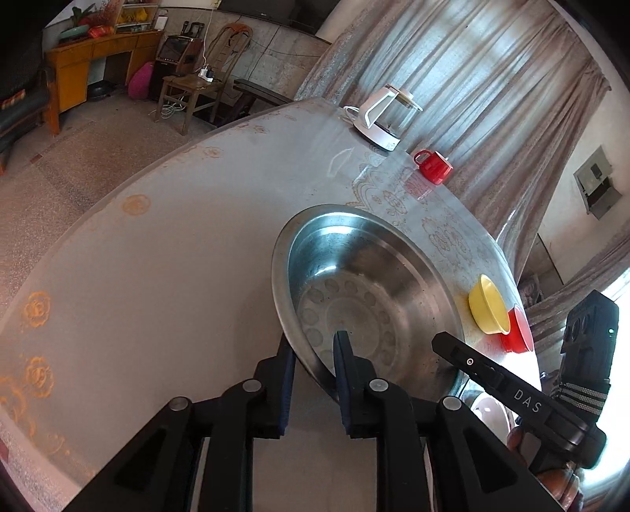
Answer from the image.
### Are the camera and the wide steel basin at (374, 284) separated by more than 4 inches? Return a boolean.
true

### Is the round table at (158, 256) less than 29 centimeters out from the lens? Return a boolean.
true

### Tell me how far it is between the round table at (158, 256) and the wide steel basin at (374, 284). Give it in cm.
~18.4 centimeters

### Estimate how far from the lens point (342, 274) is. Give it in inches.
~8.3 inches

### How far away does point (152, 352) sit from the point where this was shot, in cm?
~11.7 centimeters

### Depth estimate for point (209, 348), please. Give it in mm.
~138 millimeters

